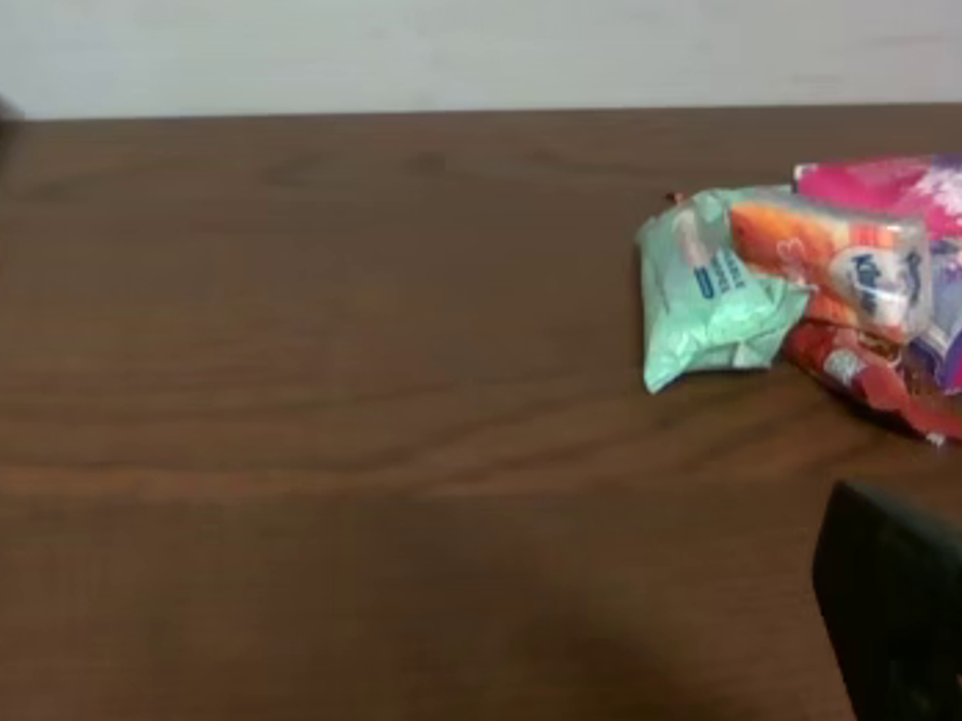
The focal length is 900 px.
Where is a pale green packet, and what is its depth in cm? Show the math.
Position in the image: (722, 308)
Edges: (641, 292), (793, 286)
Apparent size = sqrt((793 - 641)^2 + (292 - 286)^2) = 152 px
Actual size: about 6.2 cm
Depth = focal length * actual size / apparent size = 900 * 6.2 / 152 = 36.7 cm
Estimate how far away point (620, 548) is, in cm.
30.4
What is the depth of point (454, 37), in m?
0.592
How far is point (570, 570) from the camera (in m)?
0.296
